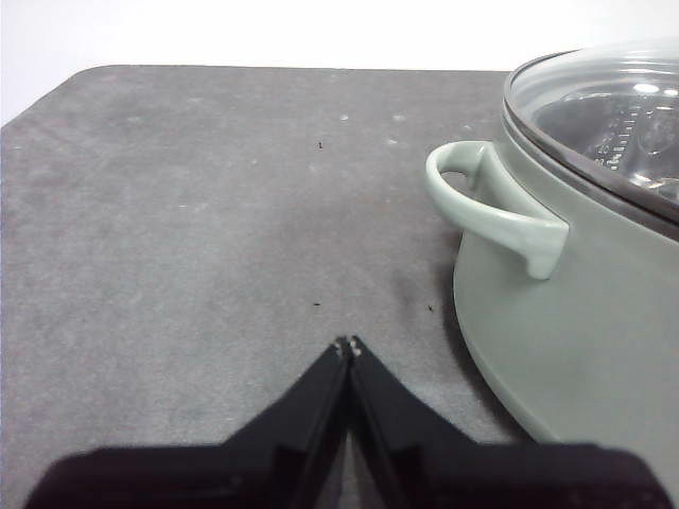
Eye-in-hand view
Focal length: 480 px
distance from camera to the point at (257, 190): 42.2 cm
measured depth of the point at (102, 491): 5.2 cm
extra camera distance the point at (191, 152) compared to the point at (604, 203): 32.8 cm
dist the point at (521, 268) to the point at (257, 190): 28.3 cm
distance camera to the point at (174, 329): 28.5 cm
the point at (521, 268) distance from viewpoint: 18.8 cm
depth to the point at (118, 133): 51.4 cm
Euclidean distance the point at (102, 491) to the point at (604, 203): 15.3 cm
